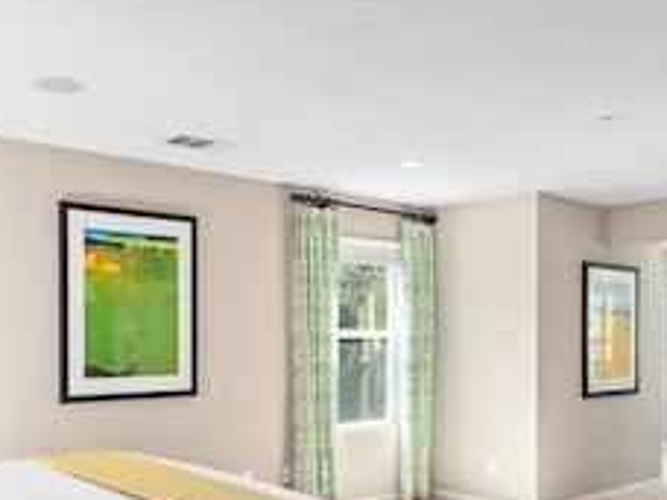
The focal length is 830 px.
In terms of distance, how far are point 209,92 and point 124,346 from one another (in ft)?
5.75

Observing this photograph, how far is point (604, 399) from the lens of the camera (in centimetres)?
671

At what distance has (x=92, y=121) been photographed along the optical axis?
13.8 feet

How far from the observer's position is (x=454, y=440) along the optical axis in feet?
21.5

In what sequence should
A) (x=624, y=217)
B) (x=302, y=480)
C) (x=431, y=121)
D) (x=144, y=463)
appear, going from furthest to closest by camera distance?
(x=624, y=217), (x=302, y=480), (x=431, y=121), (x=144, y=463)

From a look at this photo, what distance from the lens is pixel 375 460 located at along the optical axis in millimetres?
6366

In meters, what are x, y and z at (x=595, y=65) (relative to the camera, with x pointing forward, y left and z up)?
(3.48, -1.04, 0.71)

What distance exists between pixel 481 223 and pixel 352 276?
1078 mm

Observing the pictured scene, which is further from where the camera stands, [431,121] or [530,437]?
[530,437]

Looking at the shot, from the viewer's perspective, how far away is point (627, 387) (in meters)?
6.96

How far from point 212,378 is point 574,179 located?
2.78 m

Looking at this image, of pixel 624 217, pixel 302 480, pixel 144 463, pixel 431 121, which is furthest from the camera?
pixel 624 217

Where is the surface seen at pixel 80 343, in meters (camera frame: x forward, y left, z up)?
(4.59, 1.43, -0.54)

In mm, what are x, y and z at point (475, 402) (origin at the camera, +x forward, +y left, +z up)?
(6441, -1111, -1222)

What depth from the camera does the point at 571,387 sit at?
6.39m

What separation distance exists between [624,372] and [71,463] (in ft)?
16.3

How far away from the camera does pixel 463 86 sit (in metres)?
3.73

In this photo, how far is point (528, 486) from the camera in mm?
5993

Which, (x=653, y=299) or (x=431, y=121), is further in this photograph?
(x=653, y=299)

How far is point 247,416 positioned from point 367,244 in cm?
176

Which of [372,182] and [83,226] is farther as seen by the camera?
[372,182]

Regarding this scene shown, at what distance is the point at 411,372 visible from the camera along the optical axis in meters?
6.48

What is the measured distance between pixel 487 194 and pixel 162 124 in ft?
9.29
